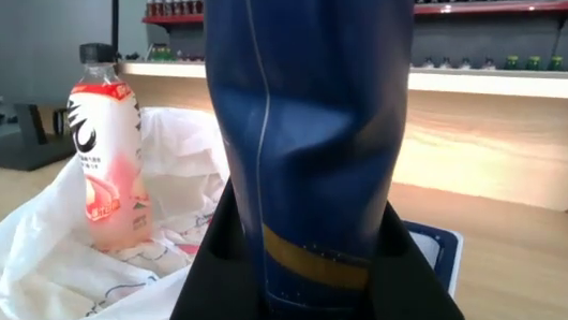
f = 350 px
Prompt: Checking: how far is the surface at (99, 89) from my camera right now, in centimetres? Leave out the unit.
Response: 33.1

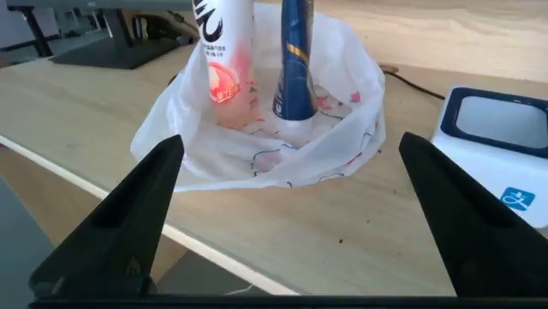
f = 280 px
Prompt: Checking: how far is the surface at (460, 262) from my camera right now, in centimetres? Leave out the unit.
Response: 8.5

